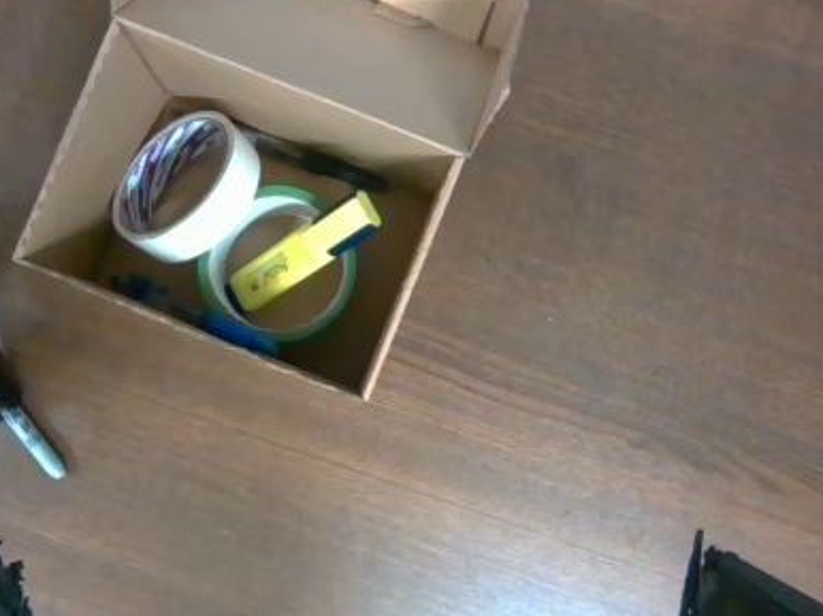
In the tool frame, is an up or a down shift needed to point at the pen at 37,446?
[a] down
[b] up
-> a
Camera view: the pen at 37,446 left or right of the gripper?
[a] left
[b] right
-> a
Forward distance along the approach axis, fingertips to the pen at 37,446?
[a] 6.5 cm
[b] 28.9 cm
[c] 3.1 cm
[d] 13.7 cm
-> b
